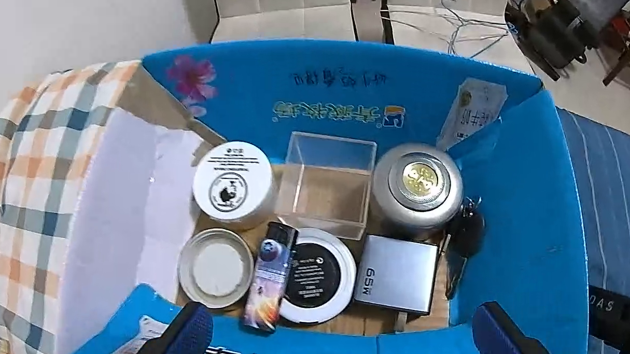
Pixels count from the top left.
[request] What's the depth of the blue carton in this frame (centimeters)? Roughly is fine. Format: JSON
[reply] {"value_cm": 22}
[request] how wide the grey charger is (centimeters)? Roughly is fine. Format: JSON
[reply] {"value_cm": 6}
[request] how far the blue carton at pixel (510, 189) from the round tin at pixel (419, 187)
Answer in centimeters. Roughly is fine. Format: JSON
[reply] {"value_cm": 7}
